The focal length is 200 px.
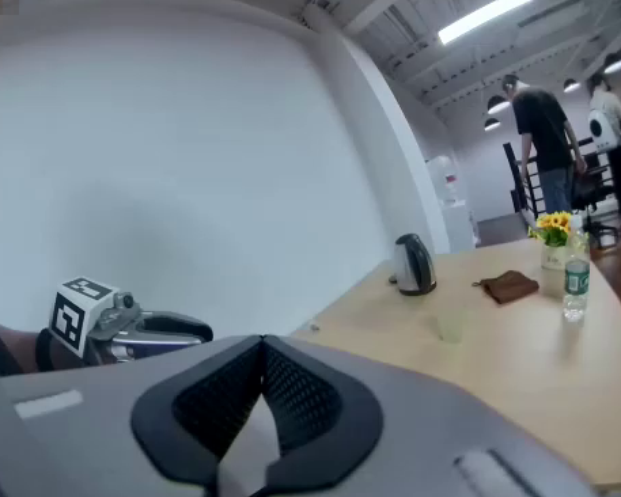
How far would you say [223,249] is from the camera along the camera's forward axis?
0.658 m

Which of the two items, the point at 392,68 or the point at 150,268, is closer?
the point at 150,268

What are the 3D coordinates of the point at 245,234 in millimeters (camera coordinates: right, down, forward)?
(-237, -52, 724)

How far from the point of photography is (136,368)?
0.053m

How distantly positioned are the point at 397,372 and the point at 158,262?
0.648 meters

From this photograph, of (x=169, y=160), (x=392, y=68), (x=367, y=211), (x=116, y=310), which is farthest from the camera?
(x=392, y=68)

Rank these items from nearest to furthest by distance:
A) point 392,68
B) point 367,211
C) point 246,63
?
1. point 246,63
2. point 367,211
3. point 392,68

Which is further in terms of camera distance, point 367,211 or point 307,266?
point 367,211

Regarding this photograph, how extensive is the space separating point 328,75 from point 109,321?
1921 mm

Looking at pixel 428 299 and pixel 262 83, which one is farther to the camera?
pixel 262 83

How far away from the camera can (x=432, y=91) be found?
142.50 inches

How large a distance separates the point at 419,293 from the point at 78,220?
3.797 ft

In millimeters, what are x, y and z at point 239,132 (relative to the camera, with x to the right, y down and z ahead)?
(-283, -495, 756)

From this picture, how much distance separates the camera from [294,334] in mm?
780

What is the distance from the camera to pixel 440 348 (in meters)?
0.469

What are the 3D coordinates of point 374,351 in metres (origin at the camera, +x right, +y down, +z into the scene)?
(0.185, 0.283, 0.551)

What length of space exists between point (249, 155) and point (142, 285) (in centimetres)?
63.9

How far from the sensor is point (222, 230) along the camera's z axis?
0.664 meters

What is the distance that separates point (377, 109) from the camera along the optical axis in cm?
129.3

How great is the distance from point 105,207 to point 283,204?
2.170ft

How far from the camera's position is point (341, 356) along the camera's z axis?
0.089 m

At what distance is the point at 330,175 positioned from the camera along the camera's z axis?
43.82 inches

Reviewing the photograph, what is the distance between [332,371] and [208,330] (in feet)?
0.658
